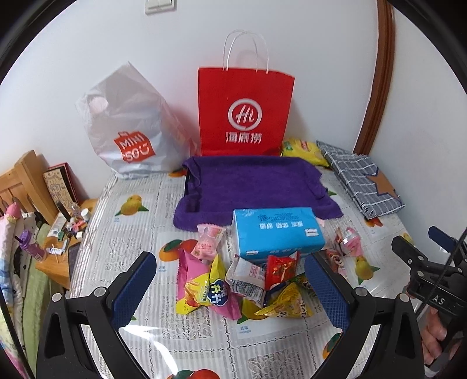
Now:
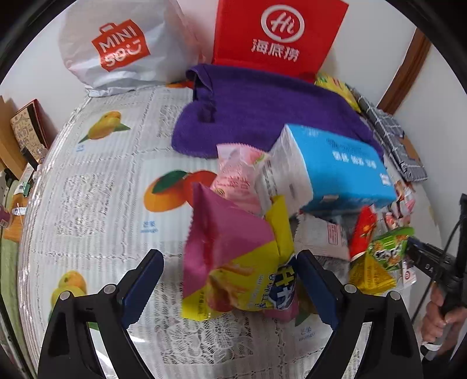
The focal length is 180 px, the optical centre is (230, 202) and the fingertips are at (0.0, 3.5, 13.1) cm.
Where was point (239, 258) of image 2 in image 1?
[194, 279]
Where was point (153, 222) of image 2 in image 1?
[164, 266]
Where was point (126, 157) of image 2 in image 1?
[148, 230]
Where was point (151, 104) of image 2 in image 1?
[160, 192]
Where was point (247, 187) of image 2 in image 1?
[210, 249]
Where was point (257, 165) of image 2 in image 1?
[218, 236]
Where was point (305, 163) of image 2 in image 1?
[238, 235]
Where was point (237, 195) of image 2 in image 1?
[206, 253]
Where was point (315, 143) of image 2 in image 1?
[248, 220]
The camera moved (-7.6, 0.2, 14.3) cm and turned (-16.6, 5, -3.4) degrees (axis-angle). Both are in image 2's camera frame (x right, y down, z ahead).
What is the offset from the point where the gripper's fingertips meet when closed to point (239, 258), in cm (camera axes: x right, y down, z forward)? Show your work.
In image 1: (194, 279)
Lens distortion: too large to triangulate
Estimated depth ≈ 9.0 cm
Right of the camera = (x - centre x) · depth / focal length = (239 - 230) · 9.0 / 180 = 0.5 cm
Down from the camera = (y - centre y) · depth / focal length = (258 - 202) · 9.0 / 180 = 2.8 cm
From the fingertips = (right, down, depth) - fingertips = (0.5, 2.8, 9.0) - (0.0, 3.5, 13.1) = (0.5, -0.7, -4.1) cm
If I closed now, would that point be between the fingertips? maybe
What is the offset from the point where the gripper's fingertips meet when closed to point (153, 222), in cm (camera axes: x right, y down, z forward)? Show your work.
In image 1: (164, 266)
Lens distortion: too large to triangulate
Estimated depth ≈ 15.3 cm
Right of the camera ≈ -7.0 cm
Down from the camera ≈ 1.9 cm
From the fingertips = (right, down, depth) - fingertips = (-7.0, 1.9, 15.3) - (0.0, 3.5, 13.1) = (-7.0, -1.6, 2.2) cm
If I closed now, would that point be between the fingertips? no
